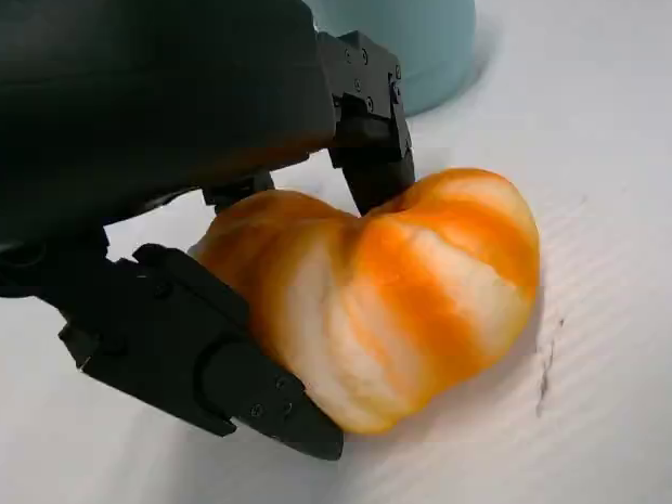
camera range to pixel column 569, row 300 (cm) = 13
lens-to-pixel column 261, row 53 distance (cm) = 7
distance from pixel column 261, row 53 to the bread at column 401, row 296 (cm) = 6
viewer distance to the bread at column 401, row 296 (cm) = 10
pixel column 302, row 326 camera range (cm) = 10
deeper of pixel column 622, row 397 and pixel column 140, row 433 = pixel column 140, row 433
